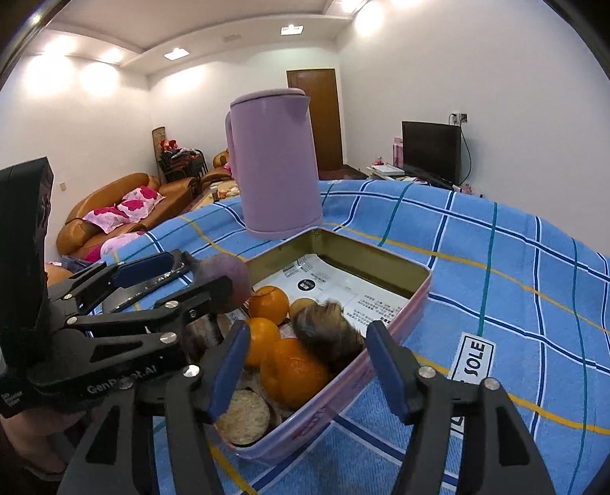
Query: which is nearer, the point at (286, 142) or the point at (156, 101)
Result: the point at (286, 142)
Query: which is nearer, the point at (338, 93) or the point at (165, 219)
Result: the point at (165, 219)
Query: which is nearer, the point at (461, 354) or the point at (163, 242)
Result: the point at (461, 354)
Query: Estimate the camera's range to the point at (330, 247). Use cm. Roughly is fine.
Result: 28cm
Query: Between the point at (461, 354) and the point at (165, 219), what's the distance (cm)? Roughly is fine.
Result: 262cm
